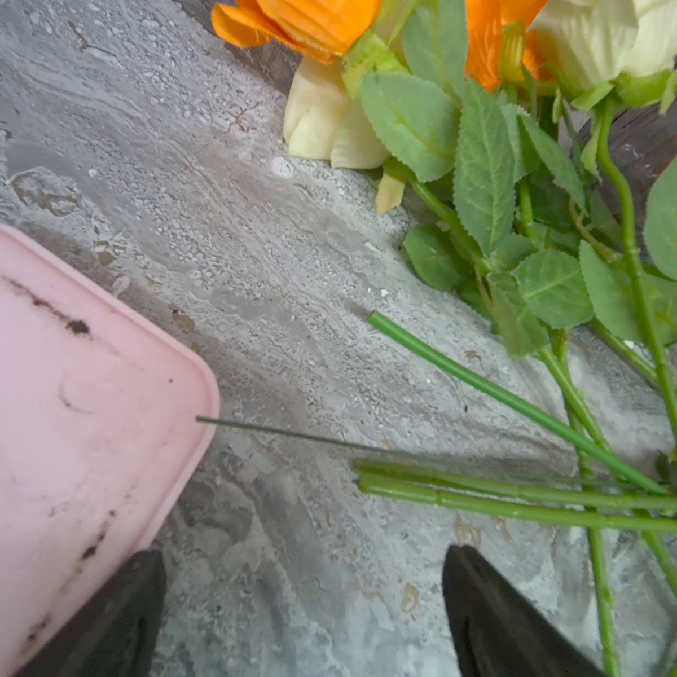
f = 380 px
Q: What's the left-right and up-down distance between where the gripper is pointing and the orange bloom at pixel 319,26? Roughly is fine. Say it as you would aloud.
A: one centimetre right, twelve centimetres up
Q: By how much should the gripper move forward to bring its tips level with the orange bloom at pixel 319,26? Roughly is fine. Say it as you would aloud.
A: nine centimetres
